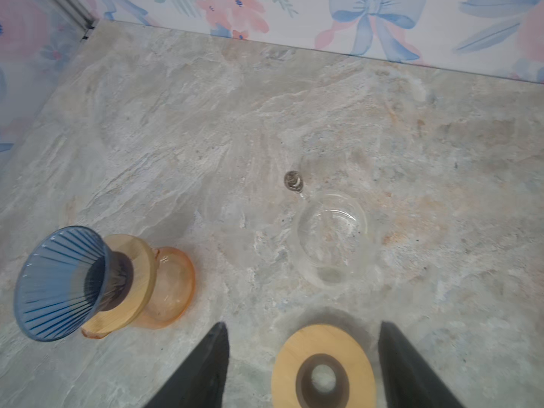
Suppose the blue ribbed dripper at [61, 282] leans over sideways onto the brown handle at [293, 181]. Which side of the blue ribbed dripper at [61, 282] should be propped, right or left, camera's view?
Right.
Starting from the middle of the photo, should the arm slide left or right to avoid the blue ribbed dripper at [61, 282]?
Right.
